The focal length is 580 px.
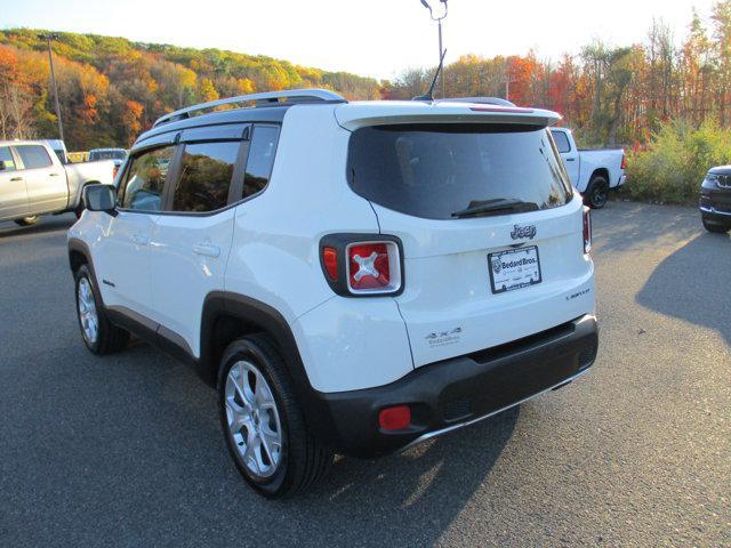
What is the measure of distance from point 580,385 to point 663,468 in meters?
1.10

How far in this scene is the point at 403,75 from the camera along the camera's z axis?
36969mm

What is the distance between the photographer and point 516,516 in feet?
8.64

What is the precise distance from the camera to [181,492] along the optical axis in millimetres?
2930

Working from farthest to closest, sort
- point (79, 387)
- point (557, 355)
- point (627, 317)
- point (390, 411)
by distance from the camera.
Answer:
1. point (627, 317)
2. point (79, 387)
3. point (557, 355)
4. point (390, 411)

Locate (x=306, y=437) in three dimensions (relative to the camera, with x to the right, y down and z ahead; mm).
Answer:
(-261, 727, 2586)

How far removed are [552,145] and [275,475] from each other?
2.23 meters

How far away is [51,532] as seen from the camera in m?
2.66

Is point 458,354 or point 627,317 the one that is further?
point 627,317

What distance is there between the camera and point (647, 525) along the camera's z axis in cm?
253

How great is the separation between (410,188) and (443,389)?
0.84 meters

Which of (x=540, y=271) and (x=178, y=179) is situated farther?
(x=178, y=179)

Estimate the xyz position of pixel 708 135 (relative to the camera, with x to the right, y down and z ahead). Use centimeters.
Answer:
(855, -346, 1453)

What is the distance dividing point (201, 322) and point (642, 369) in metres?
3.18

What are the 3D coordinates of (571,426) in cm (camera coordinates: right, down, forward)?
(122, 91, 346)

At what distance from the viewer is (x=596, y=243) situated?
31.4ft

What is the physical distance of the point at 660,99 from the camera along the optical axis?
147 feet

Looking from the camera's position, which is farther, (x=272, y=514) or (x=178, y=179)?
(x=178, y=179)

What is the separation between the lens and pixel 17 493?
298 cm

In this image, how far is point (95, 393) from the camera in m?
4.21

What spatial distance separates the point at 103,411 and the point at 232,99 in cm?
223

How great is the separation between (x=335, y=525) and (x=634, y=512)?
1352 mm

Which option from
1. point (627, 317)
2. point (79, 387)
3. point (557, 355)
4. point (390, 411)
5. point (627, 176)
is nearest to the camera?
point (390, 411)
